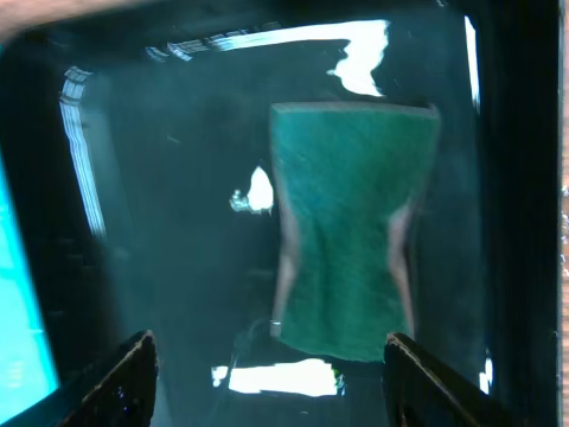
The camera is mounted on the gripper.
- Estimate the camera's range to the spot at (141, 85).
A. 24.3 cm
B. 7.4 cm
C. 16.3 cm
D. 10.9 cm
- C
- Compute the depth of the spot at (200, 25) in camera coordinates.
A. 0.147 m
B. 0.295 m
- A
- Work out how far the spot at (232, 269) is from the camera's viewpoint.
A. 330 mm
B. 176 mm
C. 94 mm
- B
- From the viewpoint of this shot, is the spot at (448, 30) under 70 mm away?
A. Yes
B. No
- B
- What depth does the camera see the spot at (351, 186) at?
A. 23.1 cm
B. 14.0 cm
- B
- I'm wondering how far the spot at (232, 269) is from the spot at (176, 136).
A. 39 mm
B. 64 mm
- B
